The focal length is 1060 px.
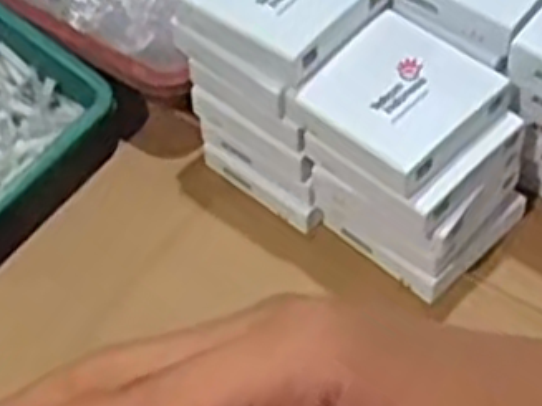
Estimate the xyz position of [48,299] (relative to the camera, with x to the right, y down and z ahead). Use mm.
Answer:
(-133, 58, 635)

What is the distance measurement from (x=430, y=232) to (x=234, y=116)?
0.134 m

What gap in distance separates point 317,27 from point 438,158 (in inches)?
3.78

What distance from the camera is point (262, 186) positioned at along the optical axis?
0.641 meters

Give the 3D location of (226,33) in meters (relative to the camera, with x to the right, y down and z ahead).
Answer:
(-0.024, -0.089, 0.570)

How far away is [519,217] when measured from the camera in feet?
2.012

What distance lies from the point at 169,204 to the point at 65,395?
36.3 cm

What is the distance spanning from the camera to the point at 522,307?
59.8cm

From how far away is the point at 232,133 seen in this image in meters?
0.624

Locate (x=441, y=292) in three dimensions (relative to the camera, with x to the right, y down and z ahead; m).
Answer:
(0.097, 0.051, 0.597)

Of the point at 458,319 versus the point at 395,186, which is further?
the point at 458,319

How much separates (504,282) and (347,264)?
92mm

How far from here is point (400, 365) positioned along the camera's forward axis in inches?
10.68

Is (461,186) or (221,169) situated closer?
(461,186)

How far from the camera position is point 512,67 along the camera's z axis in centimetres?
56.0

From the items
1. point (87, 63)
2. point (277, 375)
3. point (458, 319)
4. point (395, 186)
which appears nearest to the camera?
point (277, 375)

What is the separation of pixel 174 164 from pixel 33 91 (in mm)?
100

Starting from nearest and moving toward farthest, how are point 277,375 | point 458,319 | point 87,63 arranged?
point 277,375 → point 458,319 → point 87,63

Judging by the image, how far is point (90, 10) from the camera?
2.300 ft

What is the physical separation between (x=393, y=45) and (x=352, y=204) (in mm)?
89

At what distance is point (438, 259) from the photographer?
0.571 metres

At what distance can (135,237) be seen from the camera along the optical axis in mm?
647

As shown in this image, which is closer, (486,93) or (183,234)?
(486,93)
